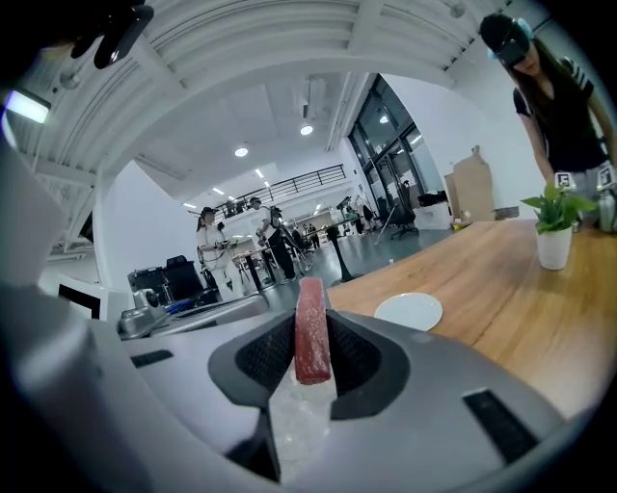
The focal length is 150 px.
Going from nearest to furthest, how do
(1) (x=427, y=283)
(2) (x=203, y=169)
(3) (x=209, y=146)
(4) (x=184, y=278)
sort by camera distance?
(1) (x=427, y=283), (4) (x=184, y=278), (3) (x=209, y=146), (2) (x=203, y=169)

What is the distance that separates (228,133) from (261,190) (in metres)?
2.900

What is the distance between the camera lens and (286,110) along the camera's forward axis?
4338 millimetres

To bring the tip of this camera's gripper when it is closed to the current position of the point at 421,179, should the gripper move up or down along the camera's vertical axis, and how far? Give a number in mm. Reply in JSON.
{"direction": "up", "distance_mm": 1808}

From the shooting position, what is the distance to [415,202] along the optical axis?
3.644 m

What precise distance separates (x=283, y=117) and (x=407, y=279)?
6.793 m

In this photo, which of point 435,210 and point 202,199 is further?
point 202,199

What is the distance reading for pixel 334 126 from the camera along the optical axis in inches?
206.32

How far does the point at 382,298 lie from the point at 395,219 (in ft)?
11.922

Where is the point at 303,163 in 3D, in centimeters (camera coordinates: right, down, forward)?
(-43.3, -400.8, 669.8)

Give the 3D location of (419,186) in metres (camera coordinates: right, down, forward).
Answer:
(2.961, -1.585, 3.327)

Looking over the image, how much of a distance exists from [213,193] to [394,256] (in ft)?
26.862

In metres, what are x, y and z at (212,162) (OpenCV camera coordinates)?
(-4.567, -3.764, 5.445)

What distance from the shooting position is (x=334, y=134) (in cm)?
574.0

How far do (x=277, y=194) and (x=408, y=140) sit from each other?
5.559 metres

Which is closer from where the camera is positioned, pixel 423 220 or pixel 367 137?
pixel 423 220

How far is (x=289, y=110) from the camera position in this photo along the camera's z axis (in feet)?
14.356

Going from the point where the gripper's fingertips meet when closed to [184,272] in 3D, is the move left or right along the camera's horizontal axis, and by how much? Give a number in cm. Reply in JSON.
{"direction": "left", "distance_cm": 212.1}

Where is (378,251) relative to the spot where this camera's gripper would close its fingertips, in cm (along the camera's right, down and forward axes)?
(135.0, 10.7, 269.6)

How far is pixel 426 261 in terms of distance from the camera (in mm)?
491

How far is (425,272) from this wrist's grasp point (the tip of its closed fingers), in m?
0.508

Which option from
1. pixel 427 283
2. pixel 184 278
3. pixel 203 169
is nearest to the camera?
pixel 427 283

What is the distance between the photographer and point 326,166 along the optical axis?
6755mm

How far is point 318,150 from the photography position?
6687 mm

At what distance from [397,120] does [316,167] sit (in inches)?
170.10

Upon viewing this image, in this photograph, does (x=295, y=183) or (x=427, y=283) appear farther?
(x=295, y=183)

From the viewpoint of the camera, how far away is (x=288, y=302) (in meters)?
1.921
